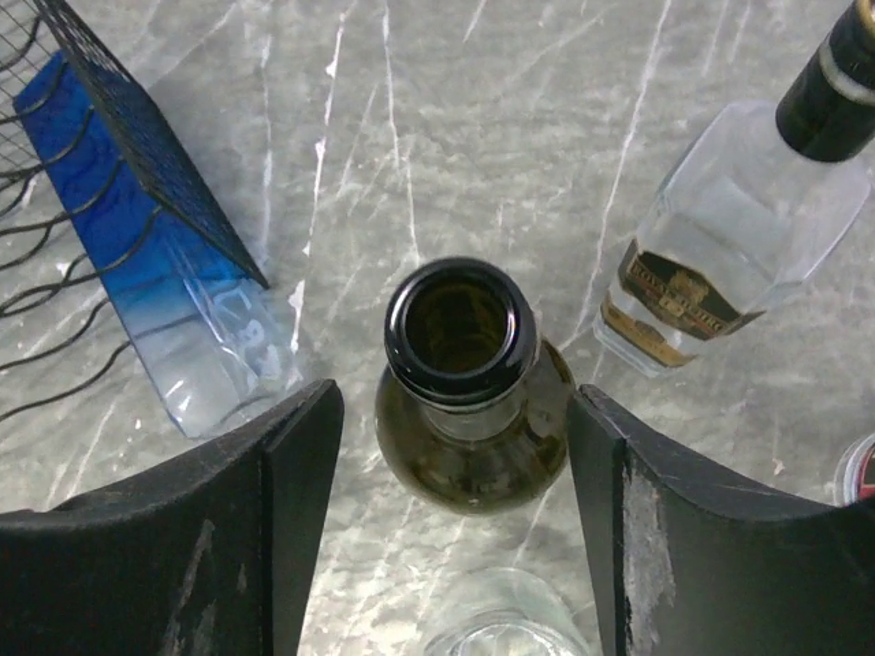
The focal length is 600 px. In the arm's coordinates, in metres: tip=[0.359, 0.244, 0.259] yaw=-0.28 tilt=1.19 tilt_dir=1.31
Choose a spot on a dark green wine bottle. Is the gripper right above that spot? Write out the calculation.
Dark green wine bottle: at (461, 328)
Where the gripper would land: (454, 399)
Offset right in the picture ~ 0.004 m
Offset up in the picture ~ 0.008 m
Picture right, in the arm's axes = (cos(yaw), sin(yaw)) = (cos(-0.28), sin(-0.28)) = (0.961, -0.276)
Picture up, in the arm's axes = (-sin(yaw), cos(yaw)) = (0.276, 0.961)
Move = offset right * picture right + offset up * picture up = 0.004 * (0.961, -0.276) + 0.008 * (0.276, 0.961) = (0.006, 0.007) m
New position = tip + move = (0.359, 0.244) + (0.006, 0.007) = (0.365, 0.251) m
Distance to move = sqrt(0.006**2 + 0.007**2) = 0.009 m
Lined up (within 0.02 m)? 0.009 < 0.02, so yes
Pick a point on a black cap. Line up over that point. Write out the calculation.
Black cap: at (833, 103)
Where the gripper would land: (454, 399)
Offset right in the picture ~ 0.105 m
Offset up in the picture ~ 0.082 m
Picture right, in the arm's axes = (cos(yaw), sin(yaw)) = (cos(-0.28), sin(-0.28)) = (0.961, -0.276)
Picture up, in the arm's axes = (-sin(yaw), cos(yaw)) = (0.276, 0.961)
Move = offset right * picture right + offset up * picture up = 0.105 * (0.961, -0.276) + 0.082 * (0.276, 0.961) = (0.124, 0.050) m
New position = tip + move = (0.359, 0.244) + (0.124, 0.050) = (0.483, 0.294) m
Distance to move = sqrt(0.124**2 + 0.050**2) = 0.134 m
Lined up already (within 0.02 m)? 0.134 >= 0.02, so no
